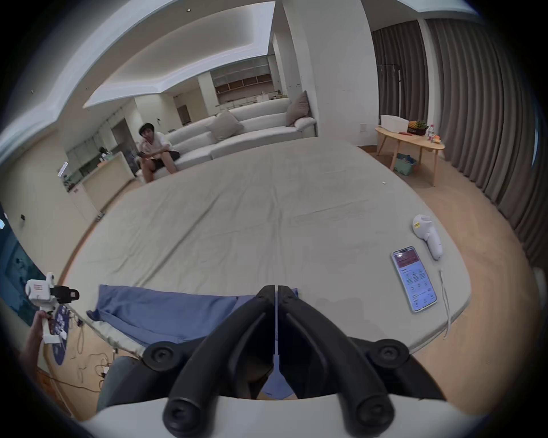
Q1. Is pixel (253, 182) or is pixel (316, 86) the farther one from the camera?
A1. pixel (316, 86)

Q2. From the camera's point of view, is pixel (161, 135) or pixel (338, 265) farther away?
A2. pixel (161, 135)

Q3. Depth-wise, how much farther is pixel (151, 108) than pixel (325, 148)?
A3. about 103.1 inches

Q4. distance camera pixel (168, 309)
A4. about 11.6 inches

